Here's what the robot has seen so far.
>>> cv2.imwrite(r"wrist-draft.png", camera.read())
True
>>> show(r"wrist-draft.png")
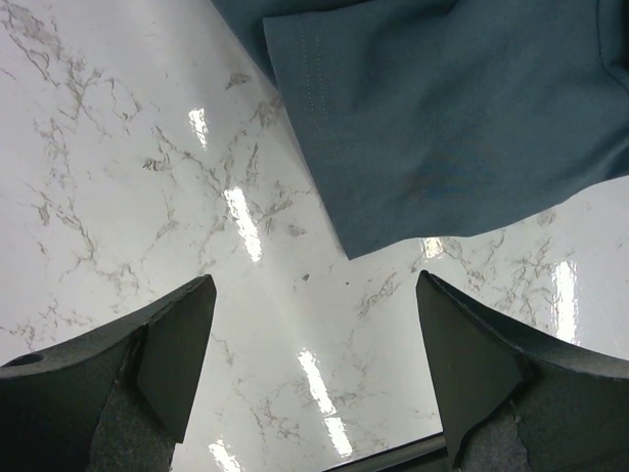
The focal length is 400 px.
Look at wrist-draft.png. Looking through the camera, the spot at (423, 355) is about 29.9 centimeters away.
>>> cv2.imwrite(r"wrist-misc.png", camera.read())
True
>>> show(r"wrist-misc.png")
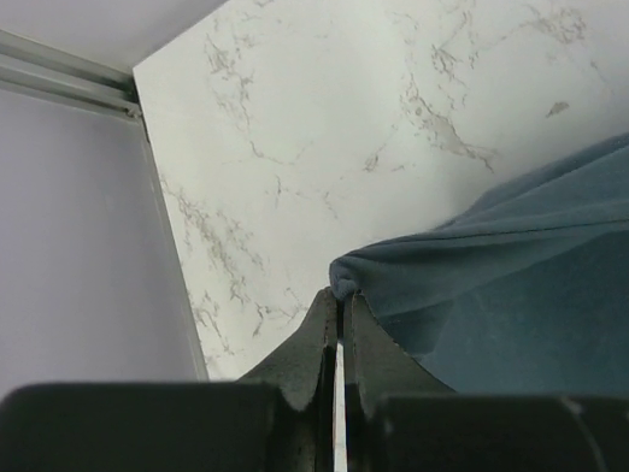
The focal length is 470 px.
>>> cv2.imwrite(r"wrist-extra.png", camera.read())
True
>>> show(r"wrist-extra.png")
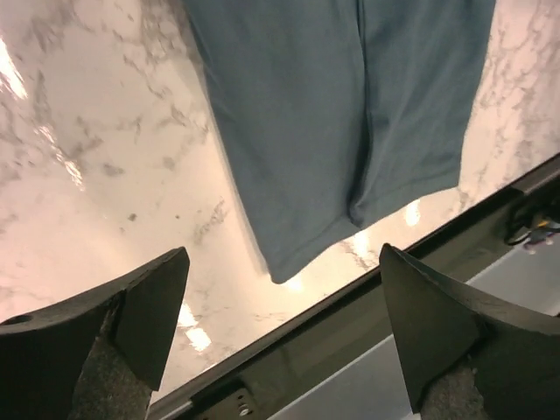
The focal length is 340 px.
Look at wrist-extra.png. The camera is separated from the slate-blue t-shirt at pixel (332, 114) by 24.7 centimeters.
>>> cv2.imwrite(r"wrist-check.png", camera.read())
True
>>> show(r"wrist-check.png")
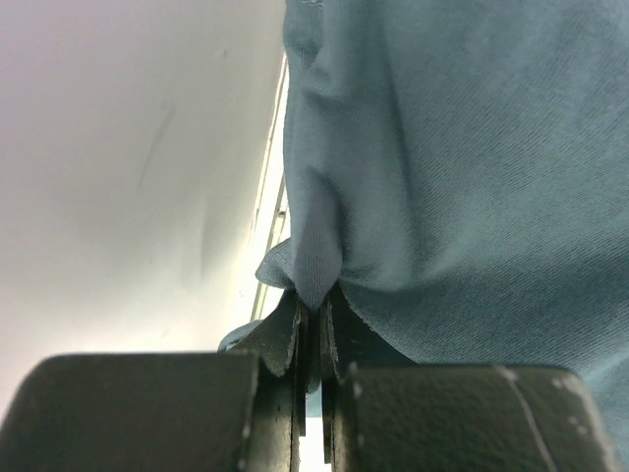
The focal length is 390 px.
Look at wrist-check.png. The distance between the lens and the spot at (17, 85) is 6.8 centimeters.
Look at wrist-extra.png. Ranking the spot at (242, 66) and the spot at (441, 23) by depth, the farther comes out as the spot at (441, 23).
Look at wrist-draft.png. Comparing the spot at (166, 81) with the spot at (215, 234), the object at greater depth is the spot at (215, 234).
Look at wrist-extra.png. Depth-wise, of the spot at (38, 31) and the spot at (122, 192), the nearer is the spot at (38, 31).
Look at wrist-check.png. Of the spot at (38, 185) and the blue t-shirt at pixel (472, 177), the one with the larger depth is the blue t-shirt at pixel (472, 177).
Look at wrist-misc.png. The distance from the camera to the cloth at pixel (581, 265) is 19.5 centimeters.
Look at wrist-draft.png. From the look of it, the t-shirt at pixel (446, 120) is 21.5 centimeters from the camera.
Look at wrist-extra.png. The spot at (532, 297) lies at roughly 72.3 centimeters from the camera.
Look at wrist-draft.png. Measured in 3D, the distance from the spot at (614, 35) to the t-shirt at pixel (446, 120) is 8.4 centimeters.
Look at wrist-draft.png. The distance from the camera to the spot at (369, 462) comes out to 34.1 centimeters.
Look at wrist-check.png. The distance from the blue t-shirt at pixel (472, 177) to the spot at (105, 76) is 10.3 centimeters.
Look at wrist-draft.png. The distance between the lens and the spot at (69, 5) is 18.8 centimeters.
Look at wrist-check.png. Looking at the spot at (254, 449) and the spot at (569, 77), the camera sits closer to the spot at (254, 449).
